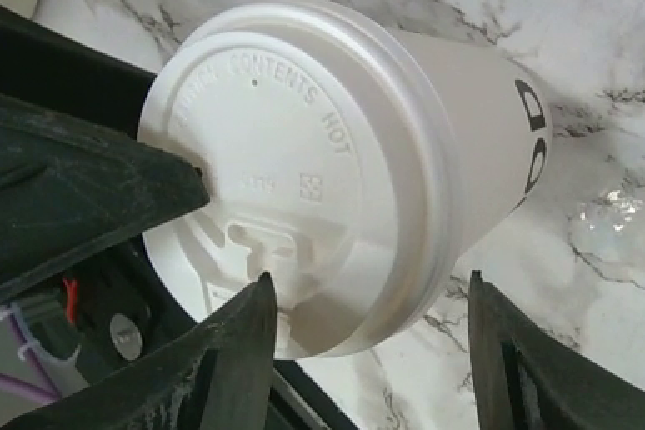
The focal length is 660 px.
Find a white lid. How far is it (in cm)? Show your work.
Position in the image: (310, 122)
Edge pixels: (289, 1), (311, 353)
Span in the image = sqrt((311 - 289)^2 + (353 - 1)^2) = 353 px
Physical span ≈ 8.0 cm
Depth = focal length * physical span / span in the image = 660 * 8.0 / 353 = 15.0 cm
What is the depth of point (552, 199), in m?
0.244
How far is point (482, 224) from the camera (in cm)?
17.6
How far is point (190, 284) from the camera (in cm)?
16.5
